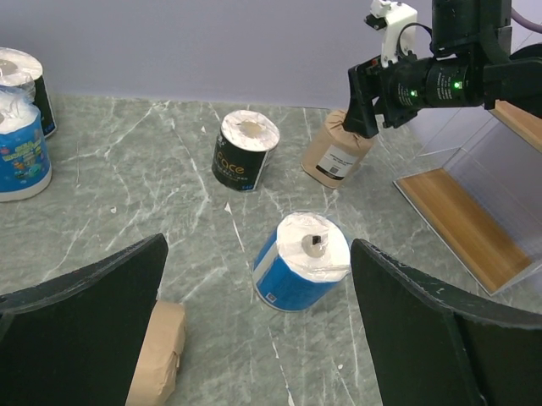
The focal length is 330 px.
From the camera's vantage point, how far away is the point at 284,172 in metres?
0.661

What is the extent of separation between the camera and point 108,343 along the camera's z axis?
100 mm

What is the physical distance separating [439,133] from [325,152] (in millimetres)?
466

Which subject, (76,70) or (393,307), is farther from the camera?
(76,70)

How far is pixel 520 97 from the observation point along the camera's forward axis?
317 millimetres

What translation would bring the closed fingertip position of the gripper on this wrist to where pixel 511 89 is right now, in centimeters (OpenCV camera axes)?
(23.9, -13.0, 16.7)

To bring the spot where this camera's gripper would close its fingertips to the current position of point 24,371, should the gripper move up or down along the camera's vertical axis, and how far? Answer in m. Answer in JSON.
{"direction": "down", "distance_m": 0.017}

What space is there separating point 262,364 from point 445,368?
401mm

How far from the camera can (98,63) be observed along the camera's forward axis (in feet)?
1.920

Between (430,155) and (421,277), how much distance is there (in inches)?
35.08

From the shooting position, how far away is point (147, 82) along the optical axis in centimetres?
64.7

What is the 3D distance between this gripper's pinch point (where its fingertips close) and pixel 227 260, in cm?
36.4

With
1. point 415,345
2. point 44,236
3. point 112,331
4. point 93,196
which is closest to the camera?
point 415,345

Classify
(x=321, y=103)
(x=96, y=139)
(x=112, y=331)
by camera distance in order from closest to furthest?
(x=112, y=331) → (x=96, y=139) → (x=321, y=103)

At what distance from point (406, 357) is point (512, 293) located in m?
0.742

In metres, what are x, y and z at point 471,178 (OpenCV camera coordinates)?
(0.505, -0.068, 0.824)

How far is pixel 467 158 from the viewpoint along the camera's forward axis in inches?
32.64

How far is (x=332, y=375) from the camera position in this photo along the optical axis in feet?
1.460

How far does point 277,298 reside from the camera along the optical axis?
0.455 meters

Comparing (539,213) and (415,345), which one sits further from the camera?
(539,213)

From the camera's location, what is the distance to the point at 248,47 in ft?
2.157

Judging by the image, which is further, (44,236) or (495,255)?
(495,255)

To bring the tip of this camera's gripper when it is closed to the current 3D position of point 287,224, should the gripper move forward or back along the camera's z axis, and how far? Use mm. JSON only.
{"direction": "forward", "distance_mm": 292}

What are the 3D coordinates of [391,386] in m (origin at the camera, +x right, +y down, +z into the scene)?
(0.036, 0.054, 0.097)

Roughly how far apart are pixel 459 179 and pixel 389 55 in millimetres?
537

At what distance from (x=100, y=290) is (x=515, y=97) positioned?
387mm

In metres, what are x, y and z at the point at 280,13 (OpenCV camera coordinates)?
(0.021, -0.362, 0.622)
